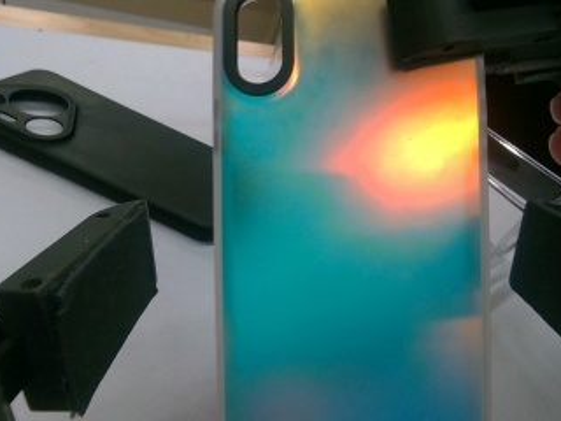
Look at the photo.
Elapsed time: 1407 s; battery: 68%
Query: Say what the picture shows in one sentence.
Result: A translucent teal phone case with a bright orange and yellow glow is in front of a black phone case on a white surface.
Query: What is the distance between the camera and the spot at (330, 199)? Tell me briefly.
Result: 3.9 in from the camera.
Query: Let me know the depth of the case seen at (349, 244). Tell me briefly.
Result: It's roughly 3.9 in from the lens.
Query: Assess if the spot at (262, 363) is at a larger distance from the camera than the spot at (191, 256). (yes/no)
Result: No.
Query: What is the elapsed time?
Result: The elapsed time is 1407 s.
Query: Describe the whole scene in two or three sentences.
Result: A translucent, mostly teal phone case stands upright in the middle, with a yellow and orange glow near its upper right. A black phone case with a camera cutout lies on the white surface behind it to the left. Black gripper parts show at the edges, and fingertips are partly visible at the right.
Query: Range to the spot at (316, 264)? Tell me briefly.
Result: 3.8 in, roughly.
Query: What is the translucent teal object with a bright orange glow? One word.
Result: Case
